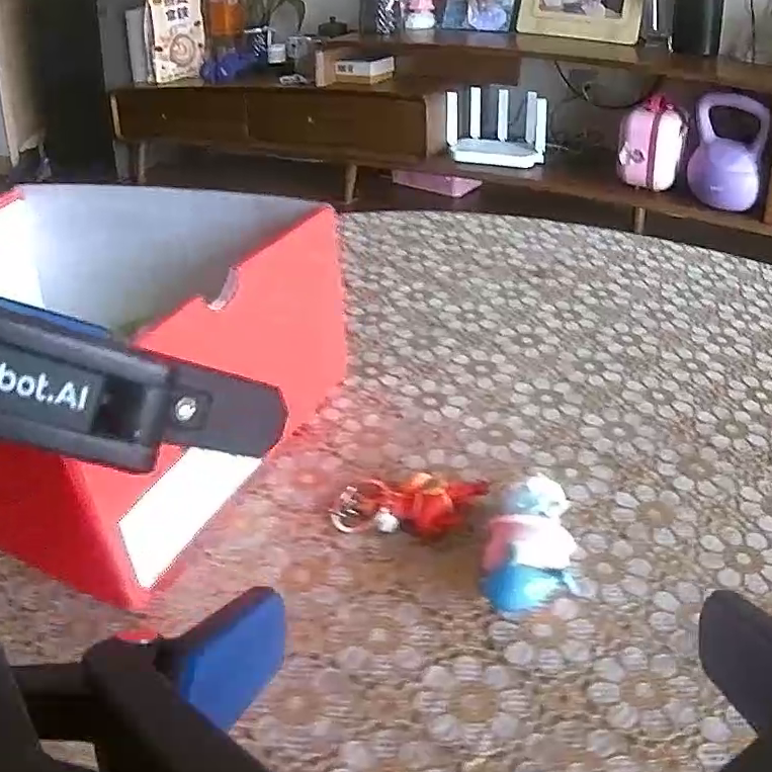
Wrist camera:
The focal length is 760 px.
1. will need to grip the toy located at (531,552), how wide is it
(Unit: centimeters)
It measures about 3.8 cm.
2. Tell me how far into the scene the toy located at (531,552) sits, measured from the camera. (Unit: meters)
I'd estimate 0.298 m.
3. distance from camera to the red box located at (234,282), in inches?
Estimated at 12.8 in.
